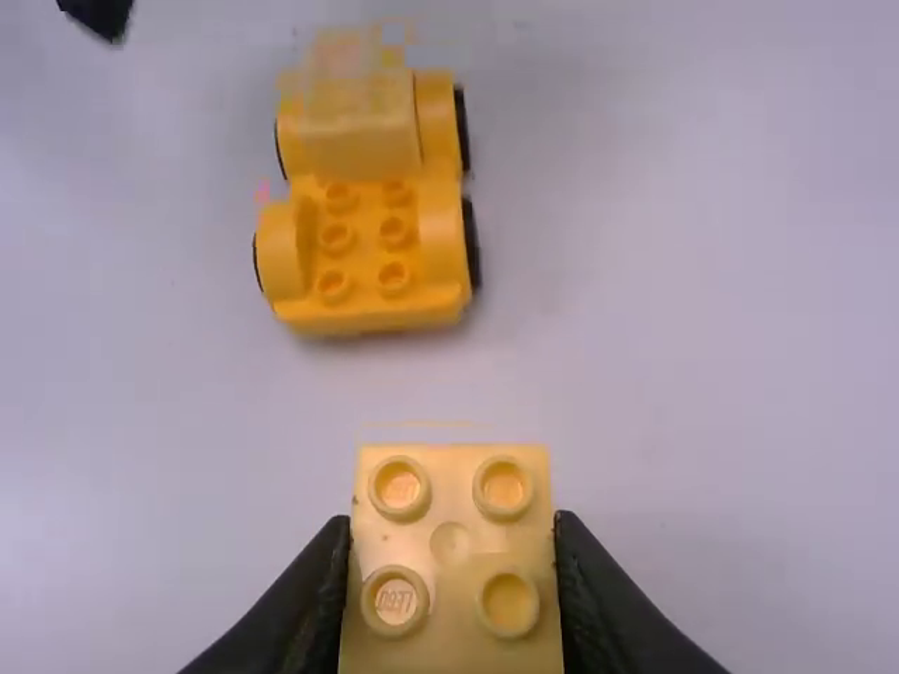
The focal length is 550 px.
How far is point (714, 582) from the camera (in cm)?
12.1
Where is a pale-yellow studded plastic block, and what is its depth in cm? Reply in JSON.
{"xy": [451, 596], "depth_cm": 8.2}
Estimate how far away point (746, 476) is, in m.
0.131
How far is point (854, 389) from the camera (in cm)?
13.8
